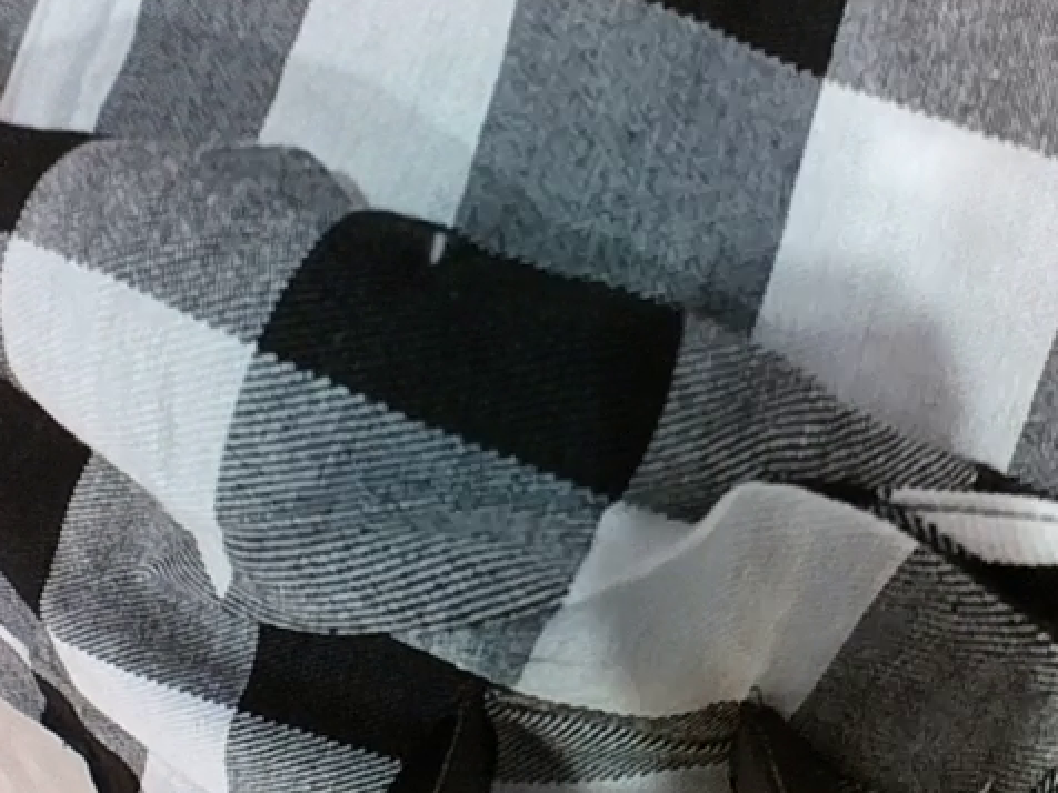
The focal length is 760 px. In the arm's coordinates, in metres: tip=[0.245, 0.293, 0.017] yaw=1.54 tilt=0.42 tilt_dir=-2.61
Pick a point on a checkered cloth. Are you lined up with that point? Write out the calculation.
Checkered cloth: at (430, 241)
Where the gripper would land: (608, 750)
Gap right in the image ≈ -0.014 m
Gap up in the image ≈ 0.066 m
Image right, in the arm's axes = (cos(yaw), sin(yaw)) = (cos(1.54), sin(1.54)) = (0.031, 1.000)
Image up, in the arm's axes = (-sin(yaw), cos(yaw)) = (-1.000, 0.031)
Move = gap right * image right + gap up * image up = -0.014 * (0.031, 1.000) + 0.066 * (-1.000, 0.031) = (-0.066, -0.012) m
New position = tip + move = (0.245, 0.293) + (-0.066, -0.012) = (0.179, 0.281) m
Length of the move = sqrt((-0.066)^2 + (-0.012)^2) = 0.067 m
Lined up (within 0.02 m)? 0.067 >= 0.02, so no
